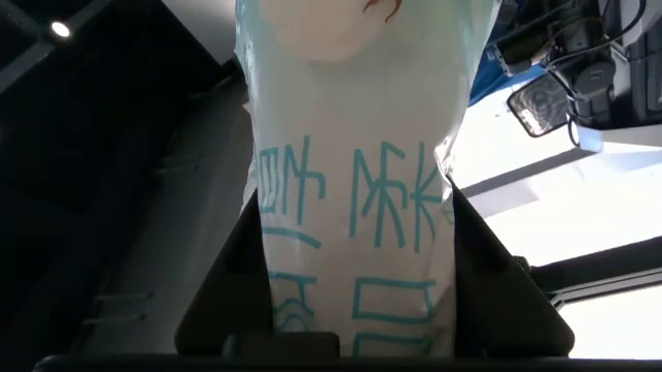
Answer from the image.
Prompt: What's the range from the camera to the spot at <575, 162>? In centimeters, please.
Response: 154.0cm

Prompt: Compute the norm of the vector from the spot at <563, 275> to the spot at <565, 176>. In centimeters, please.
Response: 159.2cm

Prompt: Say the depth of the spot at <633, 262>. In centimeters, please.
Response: 27.0cm

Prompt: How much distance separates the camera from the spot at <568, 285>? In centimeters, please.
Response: 28.7cm

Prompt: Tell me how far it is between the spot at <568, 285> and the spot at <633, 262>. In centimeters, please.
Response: 4.9cm

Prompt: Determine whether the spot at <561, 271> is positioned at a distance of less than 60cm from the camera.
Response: yep

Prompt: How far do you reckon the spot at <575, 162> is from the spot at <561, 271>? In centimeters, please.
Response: 155.2cm

